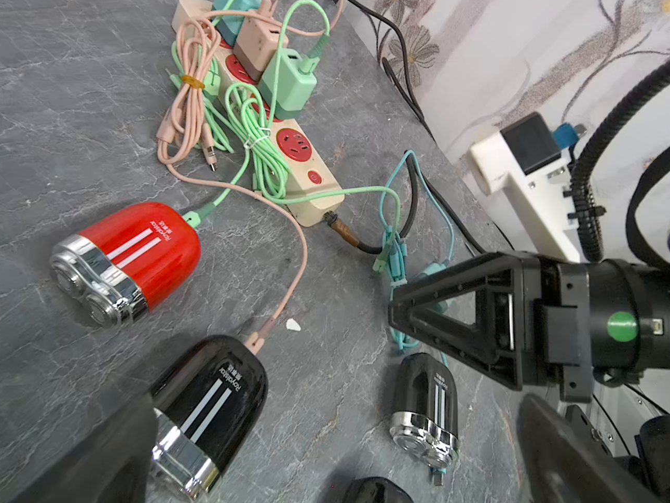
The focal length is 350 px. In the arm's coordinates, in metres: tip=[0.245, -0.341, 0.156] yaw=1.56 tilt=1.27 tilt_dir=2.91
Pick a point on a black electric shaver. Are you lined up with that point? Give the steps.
Black electric shaver: pixel (424, 404)
Spot straight below the gripper: (209, 470)
Error right in the image: about 0.152 m
Error up in the image: about 0.051 m
Image right, in the arm's axes = (cos(yaw), sin(yaw)) = (cos(1.56), sin(1.56)) = (0.011, 1.000)
Image up, in the arm's axes = (-sin(yaw), cos(yaw)) = (-1.000, 0.011)
Move = error right * image right + error up * image up = 0.152 * (0.011, 1.000) + 0.051 * (-1.000, 0.011) = (-0.049, 0.153) m
Goal = tip + move = (0.245, -0.341) + (-0.049, 0.153) = (0.196, -0.188) m
Length of the move = sqrt((-0.049)^2 + 0.153^2) = 0.161 m
Lined up (within 0.02 m)? 0.161 >= 0.02, so no
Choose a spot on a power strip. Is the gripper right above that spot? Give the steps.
Power strip: pixel (310, 178)
Spot straight below the gripper: (209, 470)
Error right in the image: about 0.041 m
Error up in the image: about 0.211 m
Image right, in the arm's axes = (cos(yaw), sin(yaw)) = (cos(1.56), sin(1.56)) = (0.011, 1.000)
Image up, in the arm's axes = (-sin(yaw), cos(yaw)) = (-1.000, 0.011)
Move = error right * image right + error up * image up = 0.041 * (0.011, 1.000) + 0.211 * (-1.000, 0.011) = (-0.211, 0.043) m
Goal = tip + move = (0.245, -0.341) + (-0.211, 0.043) = (0.034, -0.298) m
Length of the move = sqrt((-0.211)^2 + 0.043^2) = 0.215 m
Lined up (within 0.02 m)? 0.215 >= 0.02, so no
